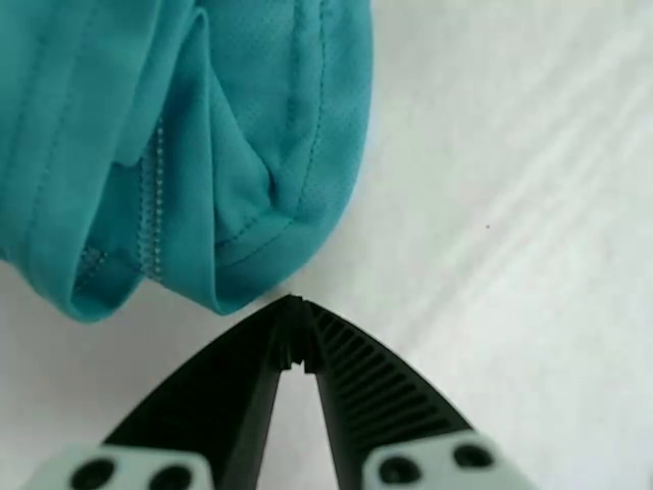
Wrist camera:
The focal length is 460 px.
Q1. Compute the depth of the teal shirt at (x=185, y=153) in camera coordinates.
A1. 4 in

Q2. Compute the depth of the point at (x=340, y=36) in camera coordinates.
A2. 4 in

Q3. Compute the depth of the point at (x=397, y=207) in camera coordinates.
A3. 5 in

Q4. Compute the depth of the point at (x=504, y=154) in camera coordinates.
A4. 5 in

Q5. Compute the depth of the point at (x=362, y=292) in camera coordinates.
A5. 5 in

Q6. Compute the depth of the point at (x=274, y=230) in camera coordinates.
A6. 4 in

